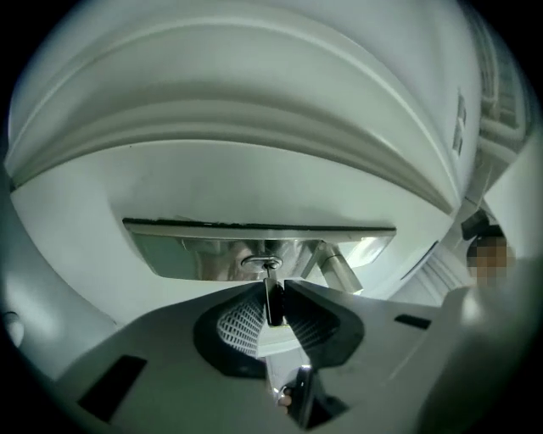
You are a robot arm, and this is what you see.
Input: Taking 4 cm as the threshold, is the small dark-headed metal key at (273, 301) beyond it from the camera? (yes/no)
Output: Yes.
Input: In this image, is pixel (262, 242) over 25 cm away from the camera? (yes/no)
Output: No.
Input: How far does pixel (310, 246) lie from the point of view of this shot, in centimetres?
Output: 11.2
